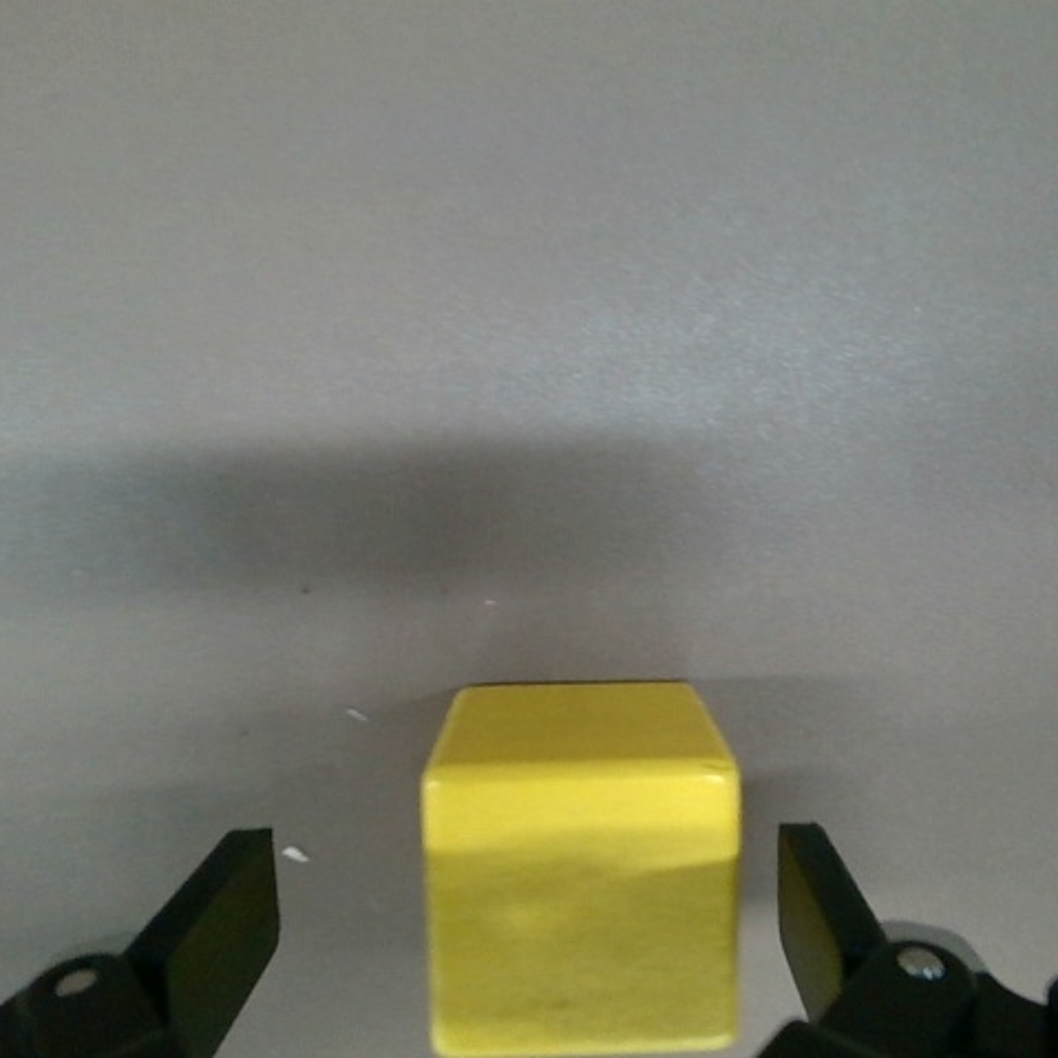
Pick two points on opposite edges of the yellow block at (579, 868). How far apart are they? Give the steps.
Real size ≈ 4.8 cm
Edge pixels: (427, 873), (736, 864)
Size in pixels = √((736 − 427)² + (873 − 864)²) = 309 px
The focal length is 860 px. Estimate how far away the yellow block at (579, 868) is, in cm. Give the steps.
Depth = focal length × real size / size in pixels = 860 × 4.8 / 309 = 13.4 cm
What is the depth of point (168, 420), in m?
0.169
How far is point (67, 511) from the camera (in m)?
0.170
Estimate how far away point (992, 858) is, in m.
0.184
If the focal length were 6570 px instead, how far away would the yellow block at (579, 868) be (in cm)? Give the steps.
Depth = focal length × real size / size in pixels = 6570 × 4.8 / 309 = 102.1 cm
